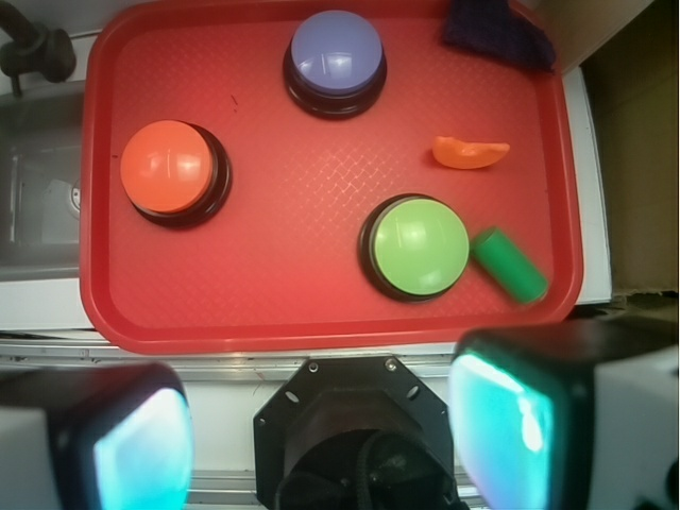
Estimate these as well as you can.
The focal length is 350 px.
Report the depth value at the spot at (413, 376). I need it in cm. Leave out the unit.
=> 26.6
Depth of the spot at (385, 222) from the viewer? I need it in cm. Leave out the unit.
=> 26.4
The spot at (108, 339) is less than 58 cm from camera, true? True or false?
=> true
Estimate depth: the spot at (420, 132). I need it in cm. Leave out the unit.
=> 29.9
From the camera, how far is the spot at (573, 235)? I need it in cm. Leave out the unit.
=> 28.2
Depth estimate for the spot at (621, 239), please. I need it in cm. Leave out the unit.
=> 30.1
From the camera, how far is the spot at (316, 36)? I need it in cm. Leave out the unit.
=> 26.8
